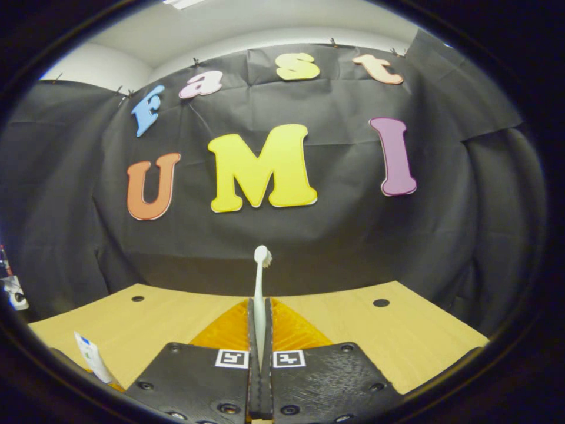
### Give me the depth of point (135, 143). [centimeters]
58.6 cm.

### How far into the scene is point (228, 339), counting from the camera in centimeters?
7.7 cm.

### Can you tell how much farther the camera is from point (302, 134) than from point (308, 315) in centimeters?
10.3 cm.

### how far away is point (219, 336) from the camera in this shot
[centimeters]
7.9 cm.

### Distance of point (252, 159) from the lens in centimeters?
57.5 cm.

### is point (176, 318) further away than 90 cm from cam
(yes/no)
No.

